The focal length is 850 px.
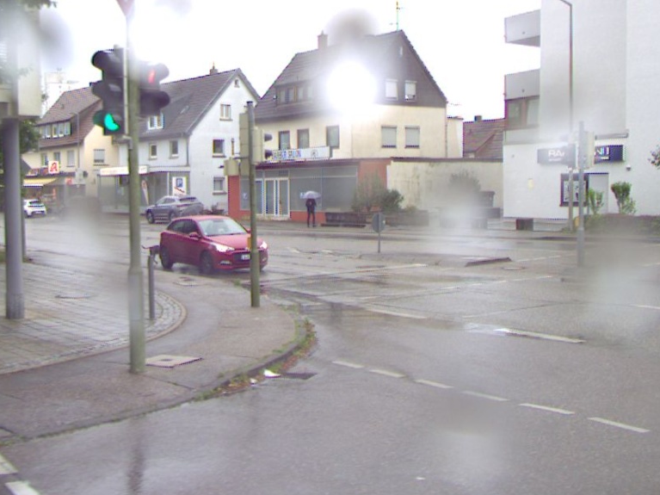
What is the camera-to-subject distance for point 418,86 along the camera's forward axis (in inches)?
2053

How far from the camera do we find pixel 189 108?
206 ft

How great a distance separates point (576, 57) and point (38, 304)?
108ft

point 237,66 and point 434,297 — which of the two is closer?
point 434,297

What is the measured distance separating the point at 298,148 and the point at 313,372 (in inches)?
1548

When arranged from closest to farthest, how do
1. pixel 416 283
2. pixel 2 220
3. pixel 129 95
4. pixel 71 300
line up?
1. pixel 129 95
2. pixel 2 220
3. pixel 71 300
4. pixel 416 283

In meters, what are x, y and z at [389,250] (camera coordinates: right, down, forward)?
(1.65, 0.08, 25.30)

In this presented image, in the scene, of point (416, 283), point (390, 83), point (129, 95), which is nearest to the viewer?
point (129, 95)

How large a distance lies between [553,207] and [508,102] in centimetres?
779

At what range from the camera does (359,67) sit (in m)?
49.7

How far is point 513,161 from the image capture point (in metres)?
40.5

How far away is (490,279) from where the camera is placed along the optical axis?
1818 cm

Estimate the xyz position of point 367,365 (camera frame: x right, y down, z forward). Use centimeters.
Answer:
(39, 125, 958)

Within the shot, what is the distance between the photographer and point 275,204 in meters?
50.9

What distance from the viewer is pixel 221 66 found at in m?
65.2

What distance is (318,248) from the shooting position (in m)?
27.6

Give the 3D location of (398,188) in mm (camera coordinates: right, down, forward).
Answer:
(3645, -3105, 47353)

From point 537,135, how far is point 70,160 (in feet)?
157

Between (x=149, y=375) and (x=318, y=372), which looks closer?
(x=149, y=375)

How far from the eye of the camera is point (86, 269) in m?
20.9

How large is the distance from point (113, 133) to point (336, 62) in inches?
1779

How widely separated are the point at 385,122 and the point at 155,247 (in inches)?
1075

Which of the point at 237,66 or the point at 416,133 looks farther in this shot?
the point at 237,66
